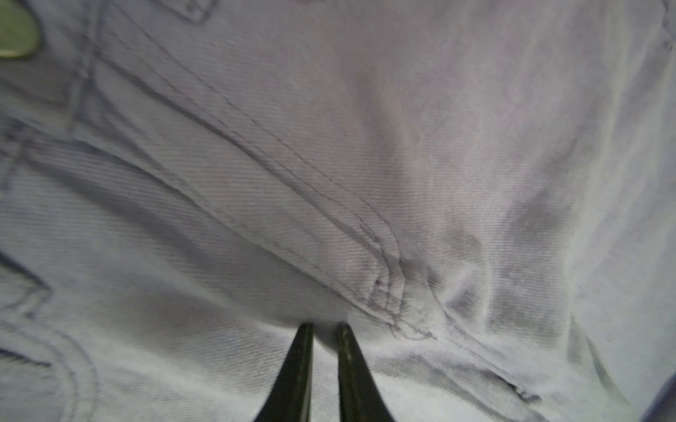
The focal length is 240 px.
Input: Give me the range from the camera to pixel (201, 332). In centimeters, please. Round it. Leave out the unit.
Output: 9
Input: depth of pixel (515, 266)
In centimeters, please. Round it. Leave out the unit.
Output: 12
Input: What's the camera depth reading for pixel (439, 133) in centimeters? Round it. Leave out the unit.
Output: 11
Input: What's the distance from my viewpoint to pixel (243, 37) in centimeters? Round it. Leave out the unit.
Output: 8
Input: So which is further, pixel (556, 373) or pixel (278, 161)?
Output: pixel (556, 373)
